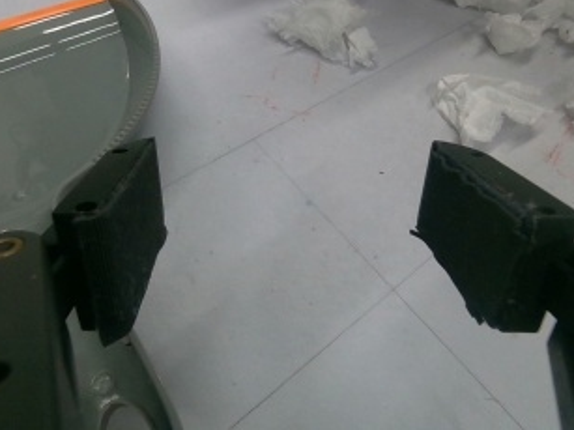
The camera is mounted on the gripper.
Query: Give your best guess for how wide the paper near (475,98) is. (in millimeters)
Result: 53 mm
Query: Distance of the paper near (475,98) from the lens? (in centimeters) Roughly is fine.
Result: 22 cm
